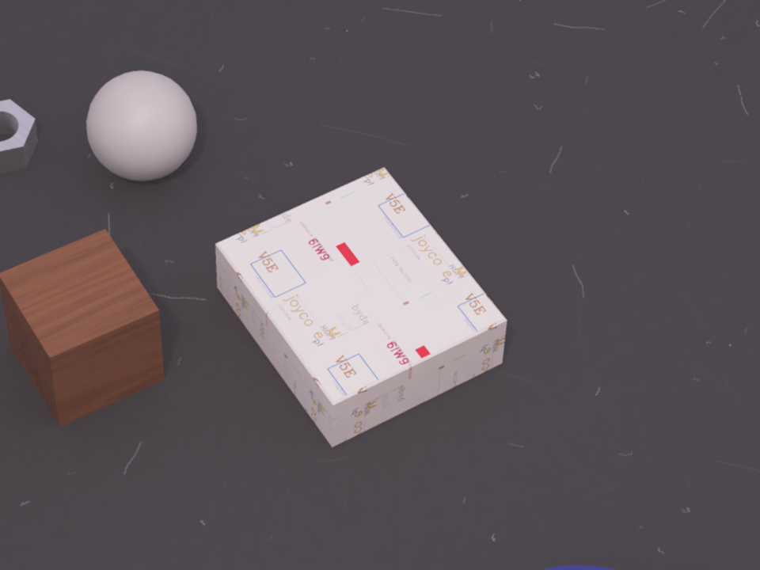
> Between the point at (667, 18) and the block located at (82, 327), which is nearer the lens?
It's the block located at (82, 327).
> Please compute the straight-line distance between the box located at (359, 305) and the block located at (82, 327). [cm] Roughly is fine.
Best guess: 10 cm.
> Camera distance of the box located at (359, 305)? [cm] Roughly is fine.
The depth is 87 cm.
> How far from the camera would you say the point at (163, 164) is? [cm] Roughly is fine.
Around 92 cm.
